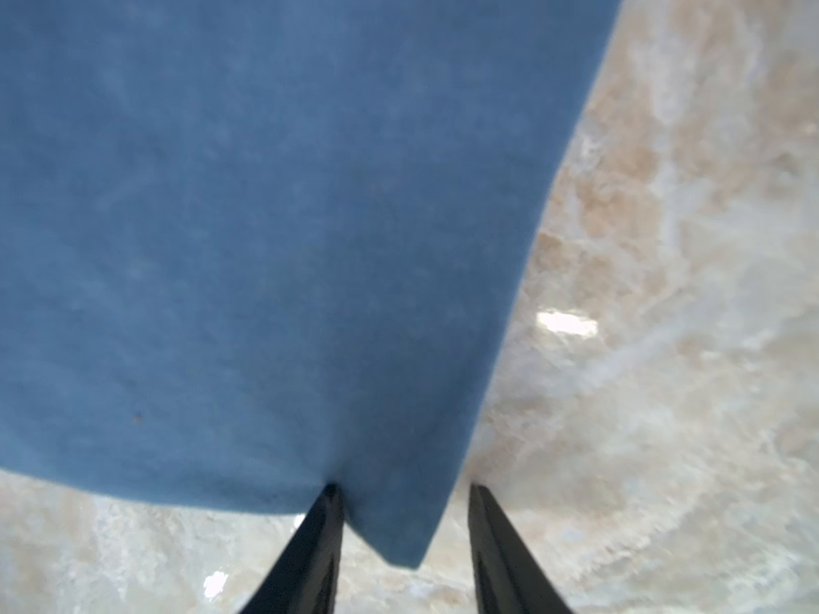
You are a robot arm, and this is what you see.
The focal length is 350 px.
forward reach from the fingertips to the blue cloth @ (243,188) = 0.010 meters
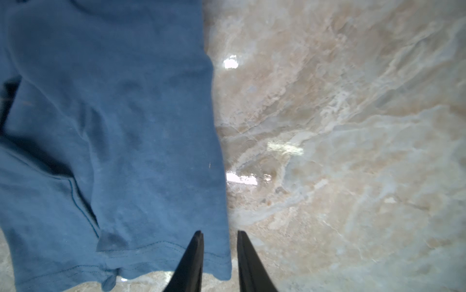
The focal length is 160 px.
forward reach from the fingertips to the blue cloth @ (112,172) = 0.041 meters
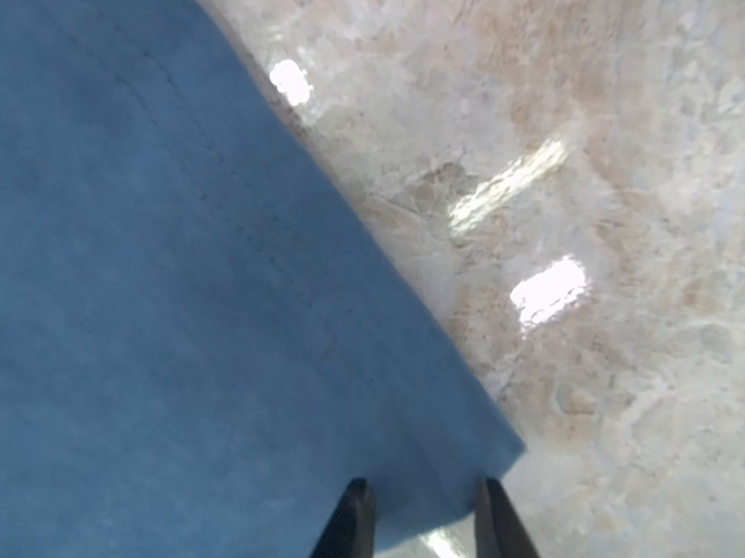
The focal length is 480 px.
forward reach from the fingertips to the blue cloth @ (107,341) = 0.011 meters
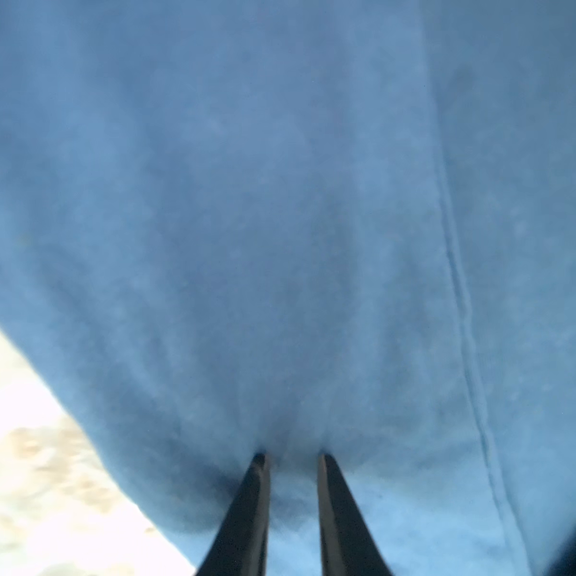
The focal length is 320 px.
forward reach from the fingertips to the blue cloth @ (291,222) = 0.011 meters
